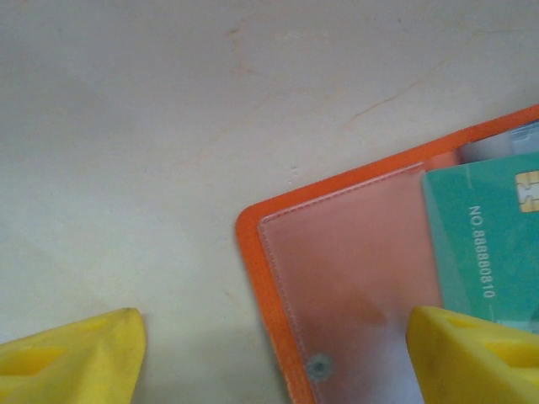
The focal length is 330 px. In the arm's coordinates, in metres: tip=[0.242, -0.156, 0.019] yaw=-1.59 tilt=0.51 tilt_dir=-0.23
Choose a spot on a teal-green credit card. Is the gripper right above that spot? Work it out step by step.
Teal-green credit card: at (483, 202)
Spot straight below the gripper: (273, 320)
Offset right in the picture ≈ 0.059 m
Offset up in the picture ≈ 0.033 m
Picture right, in the arm's axes = (cos(yaw), sin(yaw)) = (cos(-1.59), sin(-1.59)) = (-0.019, -1.000)
Picture up, in the arm's axes = (-sin(yaw), cos(yaw)) = (1.000, -0.019)
Move = offset right · picture right + offset up · picture up = 0.059 · (-0.019, -1.000) + 0.033 · (1.000, -0.019) = (0.032, -0.060) m
Goal = tip + move = (0.242, -0.156) + (0.032, -0.060) = (0.274, -0.216) m
Length of the move = √(0.032² + (-0.060)²) = 0.068 m
Lined up (within 0.02 m)? 0.068 ≥ 0.02, so no
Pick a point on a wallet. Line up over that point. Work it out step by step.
Wallet: at (338, 252)
Spot straight below the gripper: (273, 320)
Offset right in the picture ≈ 0.020 m
Offset up in the picture ≈ 0.018 m
Picture right, in the arm's axes = (cos(yaw), sin(yaw)) = (cos(-1.59), sin(-1.59)) = (-0.019, -1.000)
Picture up, in the arm's axes = (-sin(yaw), cos(yaw)) = (1.000, -0.019)
Move = offset right · picture right + offset up · picture up = 0.020 · (-0.019, -1.000) + 0.018 · (1.000, -0.019) = (0.018, -0.020) m
Goal = tip + move = (0.242, -0.156) + (0.018, -0.020) = (0.260, -0.176) m
Length of the move = √(0.018² + (-0.020)²) = 0.027 m
Lined up to begin with (within 0.02 m)? 0.027 ≥ 0.02, so no
